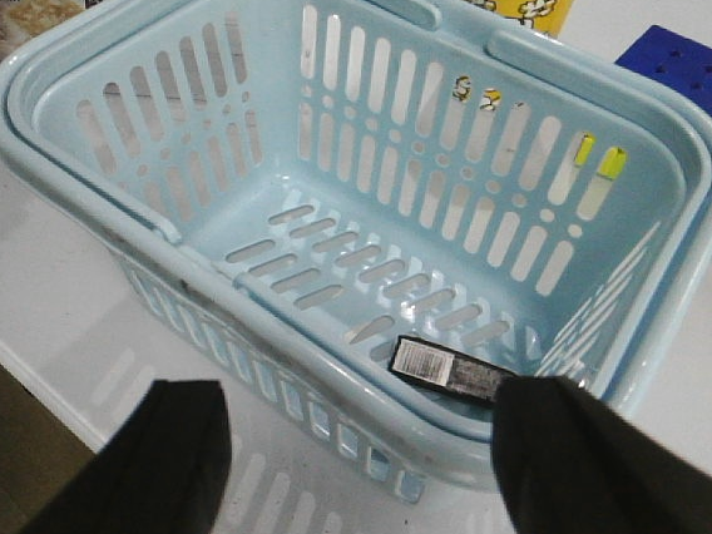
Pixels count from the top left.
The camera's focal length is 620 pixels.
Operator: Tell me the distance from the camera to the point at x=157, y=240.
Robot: 240 mm
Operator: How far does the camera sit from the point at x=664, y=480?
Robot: 78 mm
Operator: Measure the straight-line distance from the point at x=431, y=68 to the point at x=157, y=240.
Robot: 208 mm
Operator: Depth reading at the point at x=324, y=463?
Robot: 379 mm
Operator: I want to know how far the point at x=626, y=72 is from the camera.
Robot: 314 mm
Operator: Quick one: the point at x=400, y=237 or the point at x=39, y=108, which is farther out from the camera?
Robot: the point at x=400, y=237
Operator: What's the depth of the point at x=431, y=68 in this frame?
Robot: 368 mm
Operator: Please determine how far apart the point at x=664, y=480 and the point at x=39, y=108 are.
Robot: 310 mm
